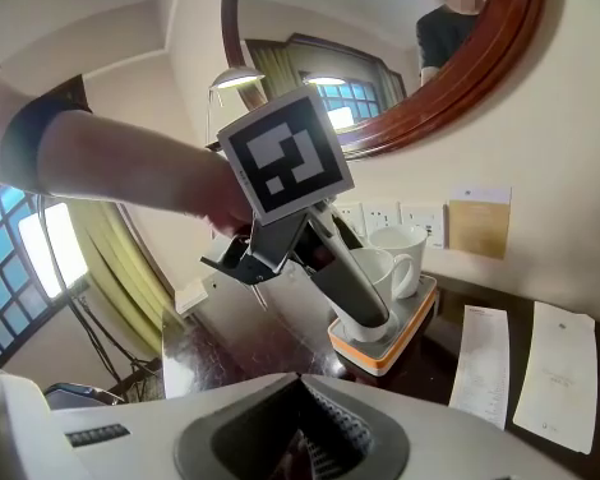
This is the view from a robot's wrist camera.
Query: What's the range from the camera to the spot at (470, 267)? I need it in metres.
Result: 0.29 metres
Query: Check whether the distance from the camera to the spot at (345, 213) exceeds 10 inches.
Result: yep
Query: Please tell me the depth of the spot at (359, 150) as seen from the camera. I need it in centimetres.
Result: 36 centimetres
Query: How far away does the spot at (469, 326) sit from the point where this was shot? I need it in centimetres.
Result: 21 centimetres
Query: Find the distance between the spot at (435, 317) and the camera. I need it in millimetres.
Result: 252 millimetres
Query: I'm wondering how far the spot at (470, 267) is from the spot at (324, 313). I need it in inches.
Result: 12 inches
